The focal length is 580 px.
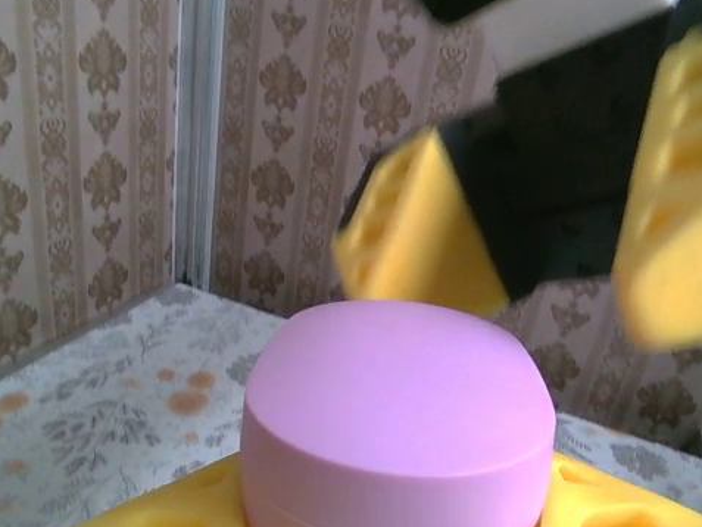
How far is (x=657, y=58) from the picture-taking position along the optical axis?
0.136 metres

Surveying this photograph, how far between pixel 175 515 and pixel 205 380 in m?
0.584

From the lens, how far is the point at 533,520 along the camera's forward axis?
0.066 meters

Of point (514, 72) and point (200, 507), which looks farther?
point (514, 72)

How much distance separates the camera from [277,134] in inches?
30.43

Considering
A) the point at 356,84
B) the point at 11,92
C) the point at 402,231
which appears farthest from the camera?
the point at 356,84

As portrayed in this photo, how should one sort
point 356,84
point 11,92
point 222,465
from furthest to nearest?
point 356,84 > point 11,92 > point 222,465

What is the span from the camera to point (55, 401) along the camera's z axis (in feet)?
1.862

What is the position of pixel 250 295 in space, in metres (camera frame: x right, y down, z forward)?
(-0.151, 0.048, 0.880)

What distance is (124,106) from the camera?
693 mm

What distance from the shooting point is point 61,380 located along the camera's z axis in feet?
1.966

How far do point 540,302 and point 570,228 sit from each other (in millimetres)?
560

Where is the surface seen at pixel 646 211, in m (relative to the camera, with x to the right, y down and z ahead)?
(0.049, -0.009, 0.092)

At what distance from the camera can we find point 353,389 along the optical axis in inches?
2.68

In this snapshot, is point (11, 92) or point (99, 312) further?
point (99, 312)

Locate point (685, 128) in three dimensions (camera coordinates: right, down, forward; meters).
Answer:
(0.059, -0.024, 0.097)

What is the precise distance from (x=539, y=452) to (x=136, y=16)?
2.401 feet

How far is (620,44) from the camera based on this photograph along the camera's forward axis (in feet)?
0.457

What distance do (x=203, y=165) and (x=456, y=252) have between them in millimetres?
715

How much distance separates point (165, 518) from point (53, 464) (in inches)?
19.70

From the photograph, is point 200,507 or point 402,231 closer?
point 200,507

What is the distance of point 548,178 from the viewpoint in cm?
16.7

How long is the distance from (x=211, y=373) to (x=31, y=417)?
0.578ft
